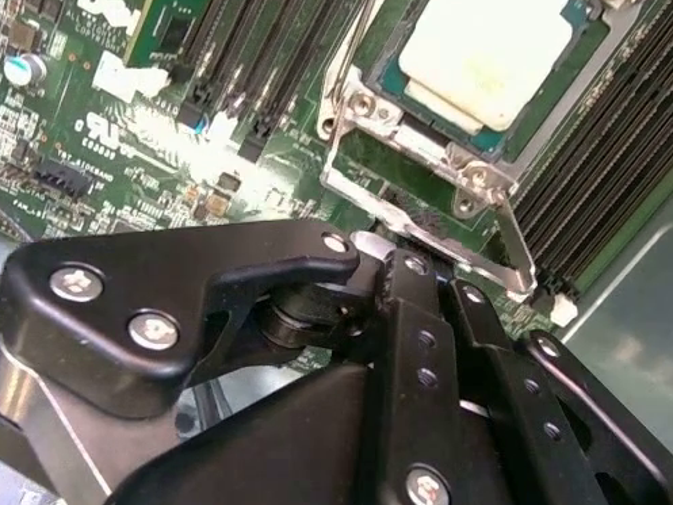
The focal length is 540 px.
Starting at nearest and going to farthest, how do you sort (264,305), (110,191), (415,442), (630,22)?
(415,442), (264,305), (630,22), (110,191)

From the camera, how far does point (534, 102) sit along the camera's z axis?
173mm

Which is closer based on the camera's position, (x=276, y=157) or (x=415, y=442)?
(x=415, y=442)

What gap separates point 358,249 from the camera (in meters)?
0.119

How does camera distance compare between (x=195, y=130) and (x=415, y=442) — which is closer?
(x=415, y=442)

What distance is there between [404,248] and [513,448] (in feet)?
0.222

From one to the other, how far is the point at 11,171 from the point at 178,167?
0.184 feet

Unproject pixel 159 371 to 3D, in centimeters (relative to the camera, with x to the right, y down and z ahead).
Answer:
(-2.1, 1.4, 6.6)

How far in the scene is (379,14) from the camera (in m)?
0.164

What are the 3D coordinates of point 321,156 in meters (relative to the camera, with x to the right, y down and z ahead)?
(-0.005, -0.033, 0.186)

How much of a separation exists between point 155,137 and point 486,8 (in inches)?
4.50

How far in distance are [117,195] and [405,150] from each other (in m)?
0.102

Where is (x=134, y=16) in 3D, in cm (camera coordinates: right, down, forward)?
(-6.2, -7.3, 17.0)

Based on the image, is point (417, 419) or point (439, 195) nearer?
point (417, 419)

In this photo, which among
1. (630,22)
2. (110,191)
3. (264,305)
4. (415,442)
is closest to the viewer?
(415,442)

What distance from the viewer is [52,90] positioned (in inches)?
7.07

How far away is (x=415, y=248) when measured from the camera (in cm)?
14.1

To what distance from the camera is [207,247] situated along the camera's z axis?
9.3 cm

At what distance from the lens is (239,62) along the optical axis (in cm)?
17.1

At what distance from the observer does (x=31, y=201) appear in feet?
0.645

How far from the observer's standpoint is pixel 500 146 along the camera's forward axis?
179 mm
